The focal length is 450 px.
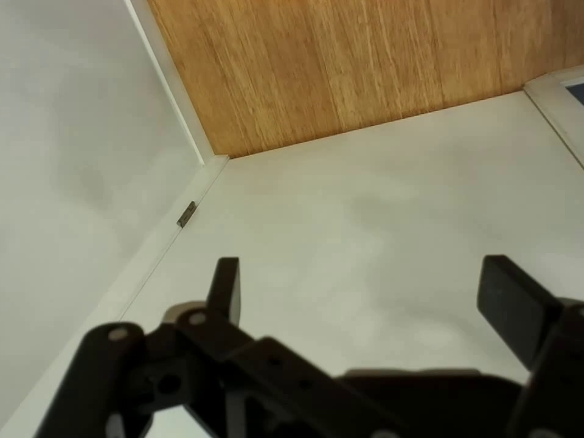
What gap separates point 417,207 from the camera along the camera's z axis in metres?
0.809

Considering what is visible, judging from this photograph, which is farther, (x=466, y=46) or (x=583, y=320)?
(x=466, y=46)

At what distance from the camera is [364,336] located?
57.5cm

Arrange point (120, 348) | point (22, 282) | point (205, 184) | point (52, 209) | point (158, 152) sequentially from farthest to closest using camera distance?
point (205, 184)
point (158, 152)
point (52, 209)
point (22, 282)
point (120, 348)

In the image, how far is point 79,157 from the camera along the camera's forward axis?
868 millimetres

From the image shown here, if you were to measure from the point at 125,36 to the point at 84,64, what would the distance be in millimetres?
193

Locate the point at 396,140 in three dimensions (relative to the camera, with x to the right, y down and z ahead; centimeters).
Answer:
(24.9, -18.9, 107.9)

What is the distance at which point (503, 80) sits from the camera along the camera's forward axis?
116.1 cm

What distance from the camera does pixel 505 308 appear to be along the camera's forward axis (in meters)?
0.144

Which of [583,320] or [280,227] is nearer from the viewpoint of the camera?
[583,320]

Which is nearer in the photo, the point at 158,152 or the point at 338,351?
the point at 338,351

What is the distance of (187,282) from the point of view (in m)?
0.820

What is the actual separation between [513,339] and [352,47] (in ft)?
3.714

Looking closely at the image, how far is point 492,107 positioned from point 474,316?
2.283ft

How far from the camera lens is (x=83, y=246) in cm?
83.5

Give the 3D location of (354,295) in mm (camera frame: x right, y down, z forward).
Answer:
(90, 111, 647)

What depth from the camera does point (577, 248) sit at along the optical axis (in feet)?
2.003

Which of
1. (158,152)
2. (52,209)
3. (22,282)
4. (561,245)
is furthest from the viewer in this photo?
(158,152)

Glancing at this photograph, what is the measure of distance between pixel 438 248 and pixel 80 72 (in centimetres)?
77.8

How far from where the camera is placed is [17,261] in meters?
0.703

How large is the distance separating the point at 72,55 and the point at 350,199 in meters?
0.638

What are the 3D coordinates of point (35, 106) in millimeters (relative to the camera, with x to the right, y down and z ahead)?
(-462, -203, 788)

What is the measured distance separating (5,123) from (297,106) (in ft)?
2.455
